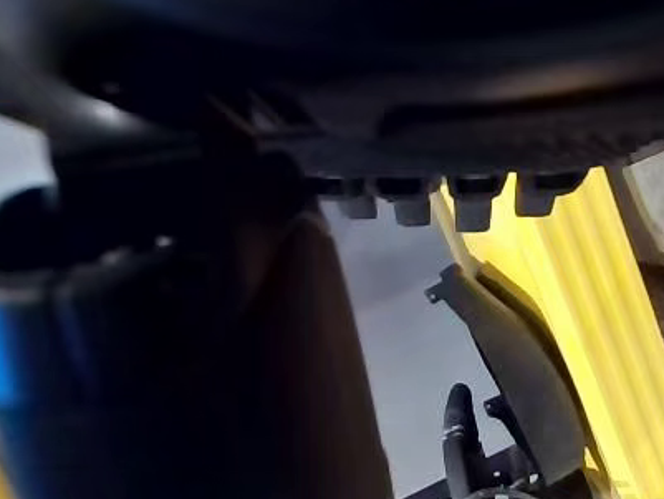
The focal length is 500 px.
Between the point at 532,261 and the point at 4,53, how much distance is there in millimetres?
241

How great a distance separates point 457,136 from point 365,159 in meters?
0.012

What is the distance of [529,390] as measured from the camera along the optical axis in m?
0.300

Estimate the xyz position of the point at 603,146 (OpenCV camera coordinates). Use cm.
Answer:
(3.6, -1.4, 6.3)

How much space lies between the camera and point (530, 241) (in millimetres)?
247

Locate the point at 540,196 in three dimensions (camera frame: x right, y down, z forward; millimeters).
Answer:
(70, -18, 161)

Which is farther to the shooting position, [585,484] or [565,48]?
[585,484]

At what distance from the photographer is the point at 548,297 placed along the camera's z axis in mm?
256

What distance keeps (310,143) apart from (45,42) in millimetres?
30

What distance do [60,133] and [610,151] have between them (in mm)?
68

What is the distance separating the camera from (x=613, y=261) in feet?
0.785

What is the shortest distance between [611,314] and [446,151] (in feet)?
0.763

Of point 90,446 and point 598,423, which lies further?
point 598,423

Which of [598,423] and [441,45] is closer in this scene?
[441,45]

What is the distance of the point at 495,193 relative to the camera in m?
0.143

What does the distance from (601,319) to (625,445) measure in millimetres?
82

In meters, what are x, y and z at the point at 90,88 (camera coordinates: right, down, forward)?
(-0.026, -0.018, 0.059)

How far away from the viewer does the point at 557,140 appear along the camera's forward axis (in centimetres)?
6.0

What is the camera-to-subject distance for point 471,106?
56mm

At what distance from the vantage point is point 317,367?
0.057 meters

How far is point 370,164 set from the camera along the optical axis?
0.218 ft
